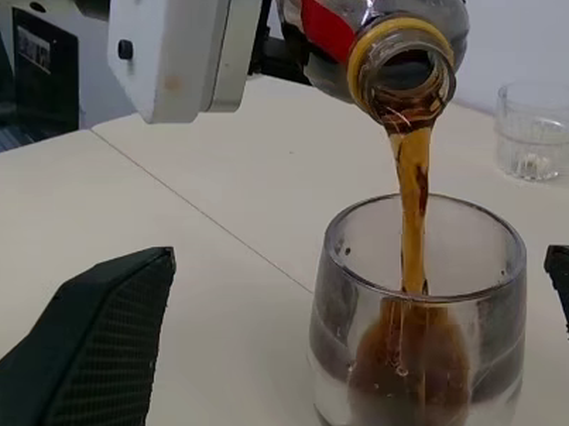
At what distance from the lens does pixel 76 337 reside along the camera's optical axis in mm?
66

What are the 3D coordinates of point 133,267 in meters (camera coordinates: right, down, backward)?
(-0.023, 0.008, -0.084)

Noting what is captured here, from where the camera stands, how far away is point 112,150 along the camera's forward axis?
0.618 metres

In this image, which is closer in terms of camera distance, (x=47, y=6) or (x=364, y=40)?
(x=364, y=40)

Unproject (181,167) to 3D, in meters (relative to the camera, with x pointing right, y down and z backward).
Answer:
(-0.106, -0.047, -0.576)

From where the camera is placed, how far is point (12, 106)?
98.0 cm

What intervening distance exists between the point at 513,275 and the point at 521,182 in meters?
0.401

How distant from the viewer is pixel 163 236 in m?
0.472

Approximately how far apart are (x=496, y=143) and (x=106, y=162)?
0.418 metres

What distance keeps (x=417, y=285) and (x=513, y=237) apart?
34 millimetres

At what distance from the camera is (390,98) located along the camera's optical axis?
13.8 cm

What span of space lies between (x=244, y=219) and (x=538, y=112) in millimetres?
289

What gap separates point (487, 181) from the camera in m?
0.533

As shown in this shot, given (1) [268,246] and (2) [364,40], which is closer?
(2) [364,40]

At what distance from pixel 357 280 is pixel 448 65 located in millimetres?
66

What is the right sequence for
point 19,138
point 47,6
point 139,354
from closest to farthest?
1. point 139,354
2. point 47,6
3. point 19,138

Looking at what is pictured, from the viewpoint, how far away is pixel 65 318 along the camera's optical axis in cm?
7.0

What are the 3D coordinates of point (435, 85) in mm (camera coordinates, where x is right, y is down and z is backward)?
(38, -32, -137)

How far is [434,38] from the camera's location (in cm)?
13.3

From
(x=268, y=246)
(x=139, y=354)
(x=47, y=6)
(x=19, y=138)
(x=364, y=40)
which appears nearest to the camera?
(x=139, y=354)

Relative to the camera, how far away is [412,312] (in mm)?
157
